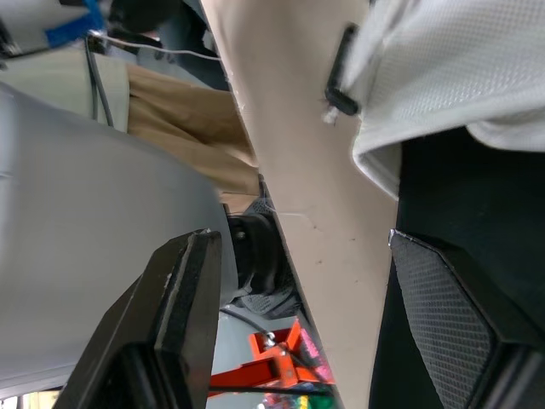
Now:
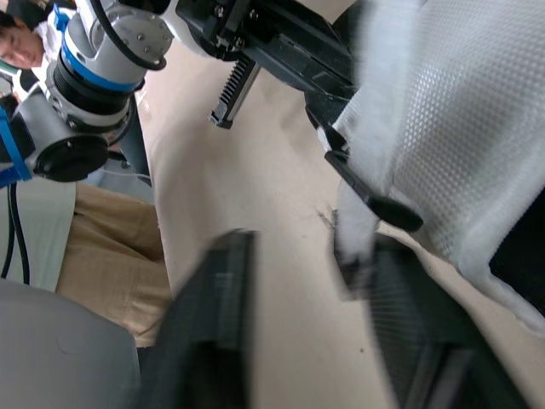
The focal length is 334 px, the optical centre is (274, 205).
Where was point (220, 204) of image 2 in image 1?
[321, 43]
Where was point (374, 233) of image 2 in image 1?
on the gripper
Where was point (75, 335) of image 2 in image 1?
[179, 181]
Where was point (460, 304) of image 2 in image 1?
on the gripper
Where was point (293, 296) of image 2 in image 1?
hidden
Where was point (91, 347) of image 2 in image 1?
[194, 192]
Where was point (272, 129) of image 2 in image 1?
out of view
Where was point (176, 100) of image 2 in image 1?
out of view
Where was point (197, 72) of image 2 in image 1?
out of view
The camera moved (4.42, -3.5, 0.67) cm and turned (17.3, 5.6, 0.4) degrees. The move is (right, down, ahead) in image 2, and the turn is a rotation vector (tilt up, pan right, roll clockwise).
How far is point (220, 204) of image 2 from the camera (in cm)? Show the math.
Same point in image 1: (321, 43)
Lens distortion: small
With the camera's turn undone = (321, 43) rotated by (-17.3, -5.6, -0.4) degrees = (284, 155)
Shift in x = 284 − 220 = 64 px
Pixels from centre = 284 − 274 = 10 px
Depth = (focal length × move right − pixels from centre × move ahead) ÷ shift = (334 × 4.42 − 10 × 0.67) ÷ 64 = (1476.28 − 6.7) ÷ 64 = 1469.58 ÷ 64 = 23.0 cm
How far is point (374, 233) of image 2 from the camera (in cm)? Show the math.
Same point in image 1: it moves with the camera, so can't triangulate
Depth ≈ 7.8 cm
